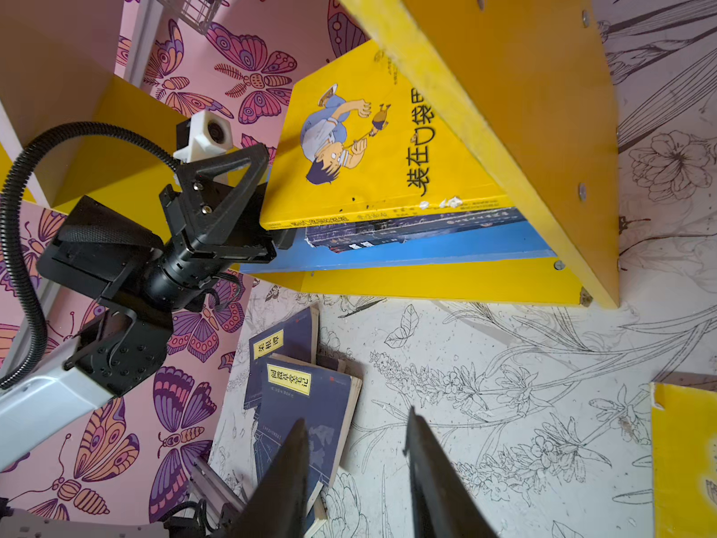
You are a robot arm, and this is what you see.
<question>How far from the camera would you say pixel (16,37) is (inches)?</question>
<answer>Estimated at 5.8 in.</answer>
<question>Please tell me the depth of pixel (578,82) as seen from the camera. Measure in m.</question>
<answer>0.190 m or so.</answer>
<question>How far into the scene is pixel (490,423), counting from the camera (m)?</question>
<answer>Roughly 0.310 m.</answer>
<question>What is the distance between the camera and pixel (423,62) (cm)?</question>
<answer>Estimated at 8.4 cm.</answer>
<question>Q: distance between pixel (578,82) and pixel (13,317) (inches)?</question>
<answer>Around 35.9 in, point to point.</answer>
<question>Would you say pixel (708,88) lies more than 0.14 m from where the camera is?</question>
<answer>yes</answer>
